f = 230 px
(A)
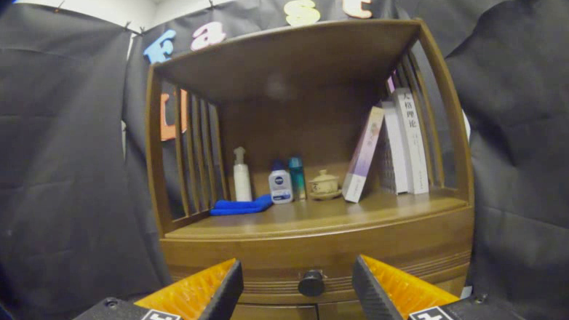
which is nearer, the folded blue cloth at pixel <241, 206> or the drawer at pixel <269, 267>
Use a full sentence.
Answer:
Comparing how far the folded blue cloth at pixel <241, 206> and the drawer at pixel <269, 267> are from the camera, the nearer is the drawer.
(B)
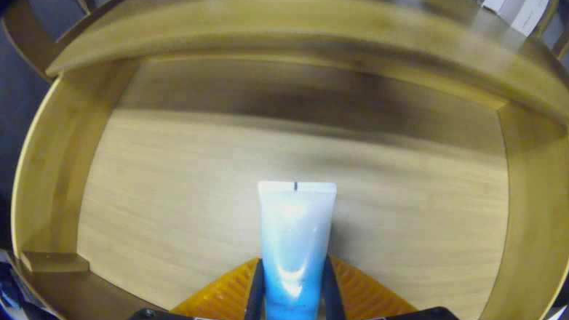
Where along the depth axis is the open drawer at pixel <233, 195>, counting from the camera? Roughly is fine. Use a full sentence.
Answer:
The distance between the camera and the open drawer at pixel <233, 195> comes out to 20 cm.
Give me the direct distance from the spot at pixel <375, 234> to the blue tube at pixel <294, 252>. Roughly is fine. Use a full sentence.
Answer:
The distance from the spot at pixel <375, 234> to the blue tube at pixel <294, 252> is 9 cm.
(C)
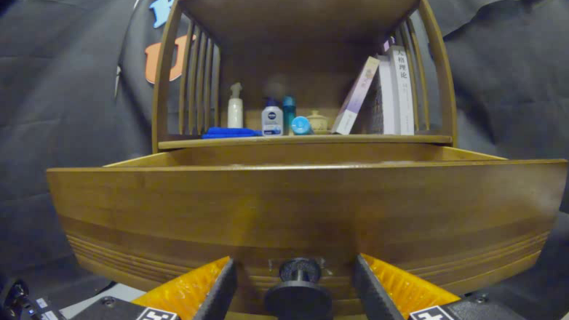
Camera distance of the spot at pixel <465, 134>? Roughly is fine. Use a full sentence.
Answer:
From the lens, the spot at pixel <465, 134> is about 80 cm away.
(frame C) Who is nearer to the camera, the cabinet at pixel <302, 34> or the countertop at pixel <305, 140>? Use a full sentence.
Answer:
Of the two, the cabinet at pixel <302, 34> and the countertop at pixel <305, 140>, the one nearest the camera is the countertop.
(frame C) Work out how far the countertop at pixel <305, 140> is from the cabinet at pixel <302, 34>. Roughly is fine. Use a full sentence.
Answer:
The Euclidean distance from the countertop at pixel <305, 140> to the cabinet at pixel <302, 34> measures 48 cm.
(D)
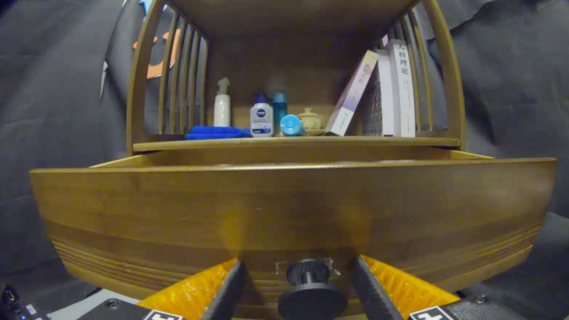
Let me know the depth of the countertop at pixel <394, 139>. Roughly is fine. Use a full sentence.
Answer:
The estimated depth of the countertop at pixel <394, 139> from the camera is 31 cm.
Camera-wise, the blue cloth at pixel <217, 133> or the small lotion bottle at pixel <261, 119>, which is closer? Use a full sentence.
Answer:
Of the small lotion bottle at pixel <261, 119> and the blue cloth at pixel <217, 133>, the one nearer the lens is the blue cloth.
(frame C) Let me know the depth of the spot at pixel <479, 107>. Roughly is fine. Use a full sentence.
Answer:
The camera depth at the spot at pixel <479, 107> is 68 cm.
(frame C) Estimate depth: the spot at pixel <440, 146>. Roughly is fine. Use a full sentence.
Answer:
From where the picture was taken, the spot at pixel <440, 146> is about 31 cm away.
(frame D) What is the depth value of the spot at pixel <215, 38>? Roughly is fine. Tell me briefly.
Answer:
The spot at pixel <215, 38> sits 60 cm from the camera.
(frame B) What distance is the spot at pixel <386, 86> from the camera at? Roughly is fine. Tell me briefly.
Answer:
The depth of the spot at pixel <386, 86> is 23 cm.
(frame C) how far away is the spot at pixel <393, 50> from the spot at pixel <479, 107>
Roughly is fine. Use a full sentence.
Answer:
A string stretched from the spot at pixel <479, 107> to the spot at pixel <393, 50> would measure 57 cm.
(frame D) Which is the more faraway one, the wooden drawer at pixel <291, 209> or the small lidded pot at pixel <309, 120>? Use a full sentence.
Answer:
Of the wooden drawer at pixel <291, 209> and the small lidded pot at pixel <309, 120>, the one farther from the camera is the small lidded pot.
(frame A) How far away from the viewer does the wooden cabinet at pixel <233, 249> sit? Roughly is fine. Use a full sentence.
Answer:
The distance between the camera and the wooden cabinet at pixel <233, 249> comes out to 33 cm.
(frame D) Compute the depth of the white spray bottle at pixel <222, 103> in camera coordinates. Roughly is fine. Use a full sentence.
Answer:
The white spray bottle at pixel <222, 103> sits 61 cm from the camera.
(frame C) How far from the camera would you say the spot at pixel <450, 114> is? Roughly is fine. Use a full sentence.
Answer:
The camera is separated from the spot at pixel <450, 114> by 33 cm.
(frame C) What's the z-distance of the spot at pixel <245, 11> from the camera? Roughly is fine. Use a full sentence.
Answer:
The camera is separated from the spot at pixel <245, 11> by 46 cm.
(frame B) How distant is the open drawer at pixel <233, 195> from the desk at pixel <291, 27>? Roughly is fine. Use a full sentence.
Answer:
The straight-line distance between the desk at pixel <291, 27> and the open drawer at pixel <233, 195> is 15 cm.
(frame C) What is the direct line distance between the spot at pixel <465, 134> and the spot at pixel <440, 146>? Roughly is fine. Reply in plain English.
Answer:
Straight-line distance, the spot at pixel <465, 134> to the spot at pixel <440, 146>: 74 cm.
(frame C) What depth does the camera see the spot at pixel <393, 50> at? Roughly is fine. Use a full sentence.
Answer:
The estimated depth of the spot at pixel <393, 50> from the camera is 48 cm.
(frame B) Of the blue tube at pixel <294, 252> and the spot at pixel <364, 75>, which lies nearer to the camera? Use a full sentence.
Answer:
Between the blue tube at pixel <294, 252> and the spot at pixel <364, 75>, the one more in the foreground is the blue tube at pixel <294, 252>.
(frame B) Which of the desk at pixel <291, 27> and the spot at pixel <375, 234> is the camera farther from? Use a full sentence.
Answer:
Between the desk at pixel <291, 27> and the spot at pixel <375, 234>, the greater distance from the camera belongs to the spot at pixel <375, 234>.
